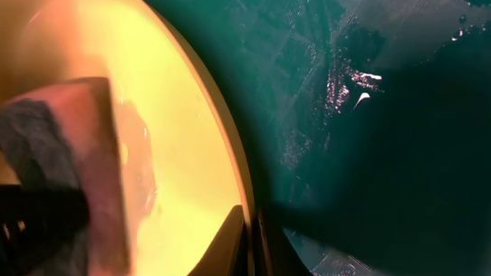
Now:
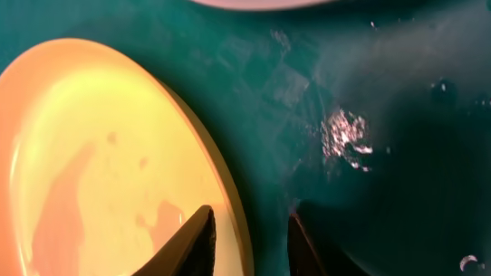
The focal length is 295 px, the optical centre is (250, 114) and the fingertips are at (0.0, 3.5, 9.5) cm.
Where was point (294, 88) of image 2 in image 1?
[296, 0]
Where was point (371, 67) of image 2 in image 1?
out of view
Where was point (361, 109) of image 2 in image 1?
[376, 23]
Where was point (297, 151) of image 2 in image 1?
[298, 77]
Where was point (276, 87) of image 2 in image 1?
[275, 1]
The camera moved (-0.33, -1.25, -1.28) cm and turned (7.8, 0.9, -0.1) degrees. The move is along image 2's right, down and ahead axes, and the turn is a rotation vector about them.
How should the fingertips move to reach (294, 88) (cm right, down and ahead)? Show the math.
Match in image 1: (296, 0)
Lens distortion: small
Corrected for the turn = (296, 0) rotated by (-7.8, -0.9, 0.1) degrees = (290, 44)
Shift in y = 44 - 88 = -44 px
Pixels from centre = 44 - 114 = -70 px
Depth = (focal length * move down - pixels from centre * move ahead) / shift = (295 * (-1.25) - (-70) * (-1.28)) / (-44) = (-368.75 - 89.6) / (-44) = -458.35 / (-44) = 10.4 cm
Right of the camera = (x - centre x) * depth / focal length = (294 - 250) * 10.4 / 295 = 1.6 cm
Down from the camera = (y - centre y) * depth / focal length = (88 - 114) * 10.4 / 295 = -0.9 cm
From the fingertips = (right, down, depth) - fingertips = (1.6, -0.9, 10.4) - (0.0, 3.5, 9.5) = (1.6, -4.4, 0.9) cm
Between the fingers? no
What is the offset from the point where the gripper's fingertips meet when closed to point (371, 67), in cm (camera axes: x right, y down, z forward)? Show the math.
Match in image 1: out of view, so can't triangulate
Depth ≈ 9.4 cm
Right of the camera = (x - centre x) * depth / focal length = (371 - 250) * 9.4 / 295 = 3.9 cm
Down from the camera = (y - centre y) * depth / focal length = (67 - 114) * 9.4 / 295 = -1.5 cm
From the fingertips = (right, down, depth) - fingertips = (3.9, -1.5, 9.4) - (0.0, 3.5, 9.5) = (3.9, -5.0, -0.1) cm
Between the fingers? no
